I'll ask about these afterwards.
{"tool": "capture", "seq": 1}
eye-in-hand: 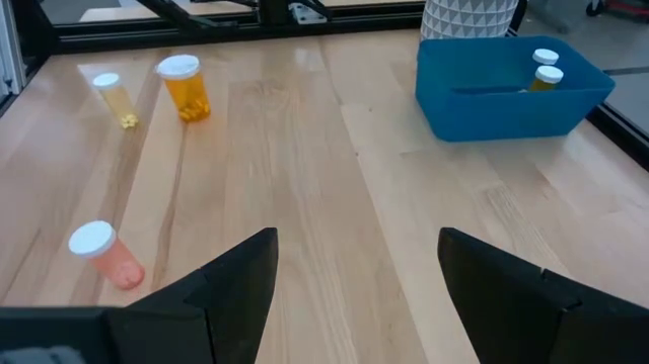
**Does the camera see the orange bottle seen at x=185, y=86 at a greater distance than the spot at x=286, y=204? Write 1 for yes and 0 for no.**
1

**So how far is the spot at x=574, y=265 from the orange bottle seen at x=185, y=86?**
The distance is about 416 millimetres.

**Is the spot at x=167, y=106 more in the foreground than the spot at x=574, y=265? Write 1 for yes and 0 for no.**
0

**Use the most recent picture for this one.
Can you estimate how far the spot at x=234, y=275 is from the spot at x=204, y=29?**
I'd say 554 millimetres.

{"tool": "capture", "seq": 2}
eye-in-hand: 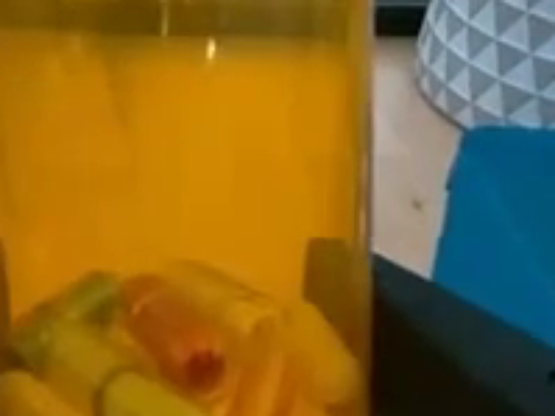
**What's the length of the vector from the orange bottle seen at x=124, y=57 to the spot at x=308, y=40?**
That's roughly 15 millimetres.

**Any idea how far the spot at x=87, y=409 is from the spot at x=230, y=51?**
That's roughly 32 millimetres.

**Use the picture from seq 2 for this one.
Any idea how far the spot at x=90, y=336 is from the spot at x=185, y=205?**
Roughly 14 millimetres.

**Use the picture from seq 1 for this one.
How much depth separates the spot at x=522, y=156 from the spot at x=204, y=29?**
The gap is 163 millimetres.

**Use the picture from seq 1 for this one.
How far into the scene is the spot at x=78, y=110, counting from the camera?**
417 millimetres or so.

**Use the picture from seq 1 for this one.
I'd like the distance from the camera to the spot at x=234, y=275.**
71 millimetres, roughly.

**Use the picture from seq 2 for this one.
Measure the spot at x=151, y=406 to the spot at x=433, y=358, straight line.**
Around 24 millimetres, point to point.

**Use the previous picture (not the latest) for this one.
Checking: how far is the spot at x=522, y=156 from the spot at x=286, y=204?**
Approximately 263 millimetres.

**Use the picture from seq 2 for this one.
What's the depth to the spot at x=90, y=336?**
Looks like 75 millimetres.

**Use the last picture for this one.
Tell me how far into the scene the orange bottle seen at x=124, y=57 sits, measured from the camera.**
The depth is 68 millimetres.

